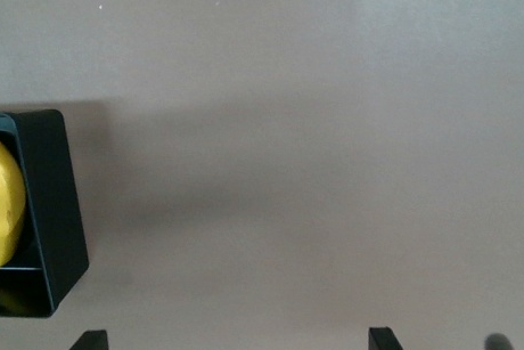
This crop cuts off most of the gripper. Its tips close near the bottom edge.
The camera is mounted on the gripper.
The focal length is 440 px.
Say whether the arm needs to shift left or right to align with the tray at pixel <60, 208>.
Left
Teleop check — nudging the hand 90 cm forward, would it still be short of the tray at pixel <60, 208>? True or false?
False
